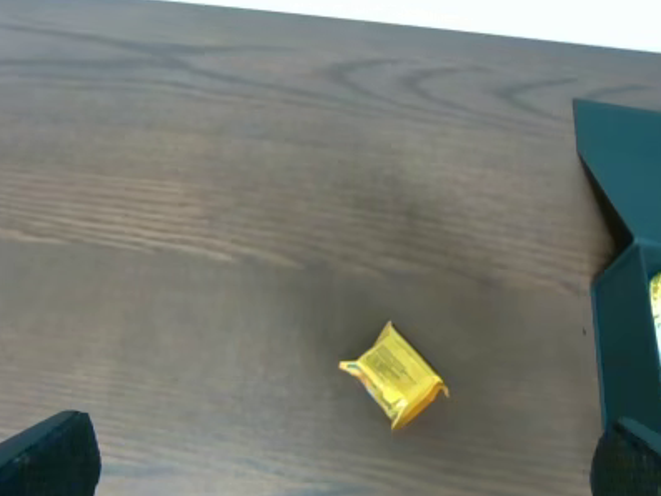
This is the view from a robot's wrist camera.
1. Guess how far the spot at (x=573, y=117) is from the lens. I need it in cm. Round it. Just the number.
60
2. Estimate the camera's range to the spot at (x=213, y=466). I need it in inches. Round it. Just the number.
16
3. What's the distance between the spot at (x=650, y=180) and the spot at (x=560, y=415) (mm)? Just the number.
258
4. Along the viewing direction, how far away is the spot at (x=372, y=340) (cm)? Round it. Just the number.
47
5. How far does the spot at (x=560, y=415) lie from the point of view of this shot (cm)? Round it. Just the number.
44
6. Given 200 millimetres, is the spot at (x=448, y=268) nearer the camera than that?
No.
